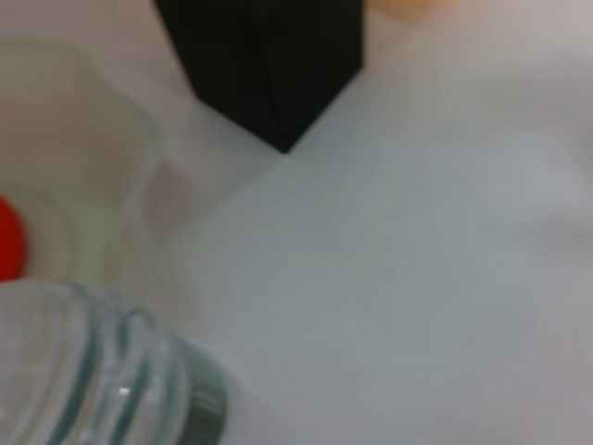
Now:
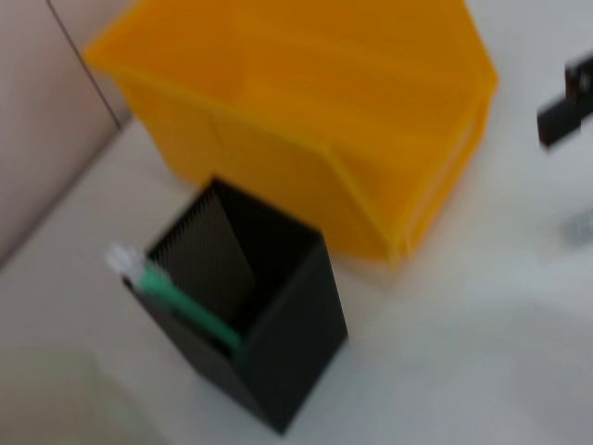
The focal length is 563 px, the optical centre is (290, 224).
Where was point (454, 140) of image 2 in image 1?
out of view
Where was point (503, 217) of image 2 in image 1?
out of view
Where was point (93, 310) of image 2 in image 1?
[79, 44]
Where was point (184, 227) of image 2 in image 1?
out of view
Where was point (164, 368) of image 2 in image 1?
[160, 101]
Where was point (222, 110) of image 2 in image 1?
out of view
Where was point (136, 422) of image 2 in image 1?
[133, 124]
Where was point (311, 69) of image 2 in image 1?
out of view
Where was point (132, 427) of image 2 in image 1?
[128, 133]
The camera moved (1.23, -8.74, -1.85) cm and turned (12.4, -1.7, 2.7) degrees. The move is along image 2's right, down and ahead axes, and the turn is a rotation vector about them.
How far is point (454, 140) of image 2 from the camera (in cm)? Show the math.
Same point in image 1: out of view, so can't triangulate
Estimated depth ≈ 34.0 cm
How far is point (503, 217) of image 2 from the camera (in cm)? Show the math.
Same point in image 1: out of view, so can't triangulate
Estimated depth ≈ 37.7 cm
